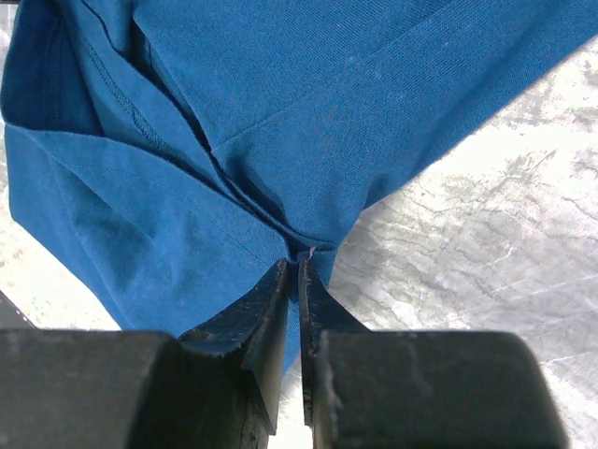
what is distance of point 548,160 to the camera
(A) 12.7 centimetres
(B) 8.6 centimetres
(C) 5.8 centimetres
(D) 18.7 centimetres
(A) 12.7 centimetres
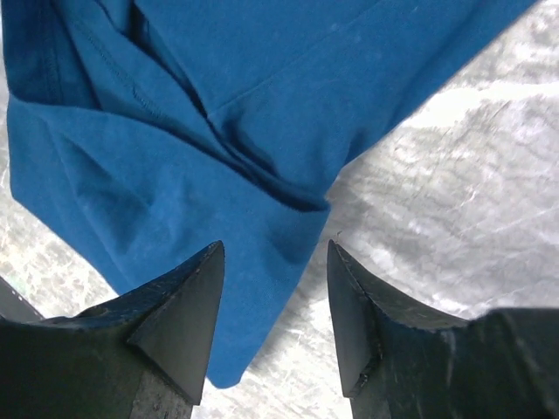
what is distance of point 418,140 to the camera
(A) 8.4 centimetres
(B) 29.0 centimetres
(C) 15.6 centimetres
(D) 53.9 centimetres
(C) 15.6 centimetres
